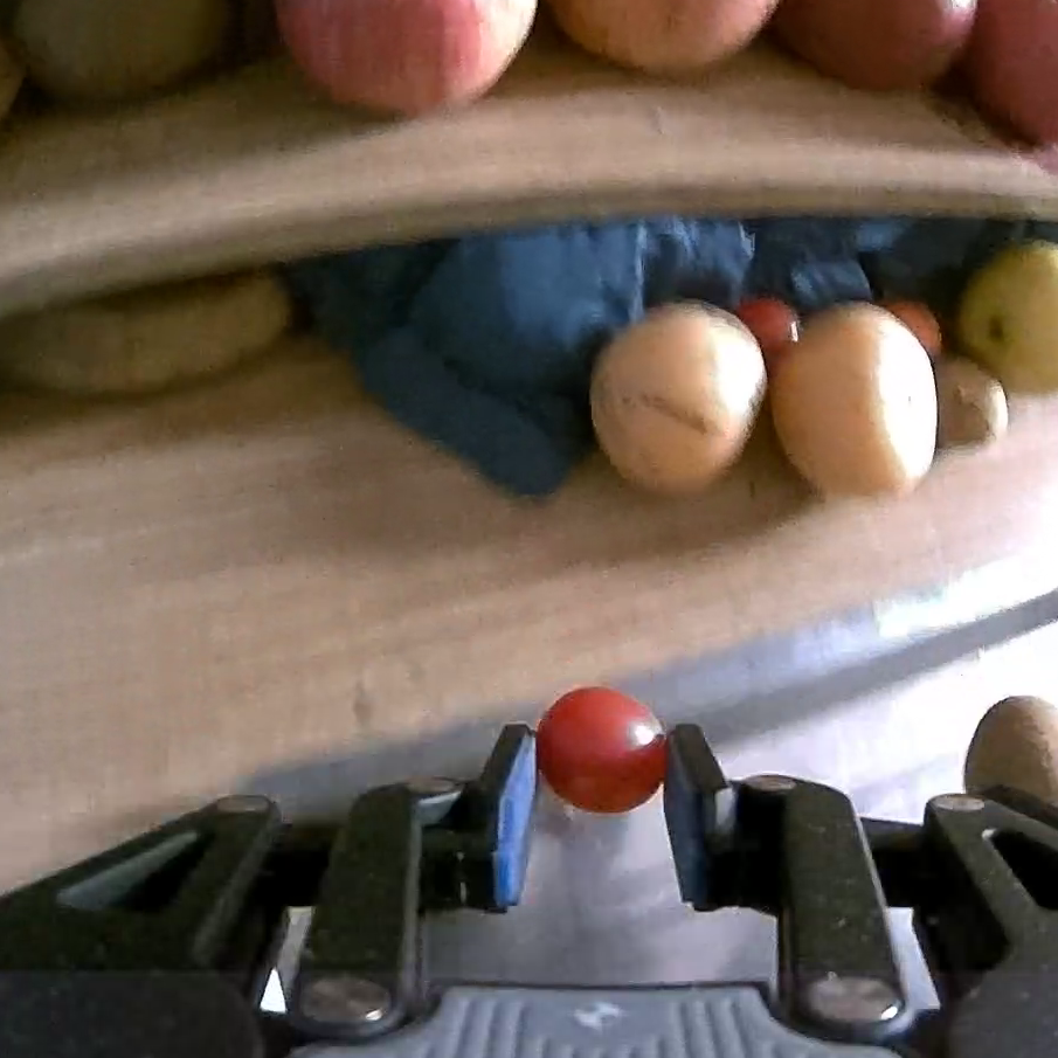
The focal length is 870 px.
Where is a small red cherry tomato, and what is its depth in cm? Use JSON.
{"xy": [601, 763], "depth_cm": 13.4}
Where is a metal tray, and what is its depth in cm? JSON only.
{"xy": [1037, 628], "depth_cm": 23.5}
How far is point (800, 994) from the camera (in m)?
0.06
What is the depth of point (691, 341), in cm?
20.6
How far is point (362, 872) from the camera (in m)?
0.08
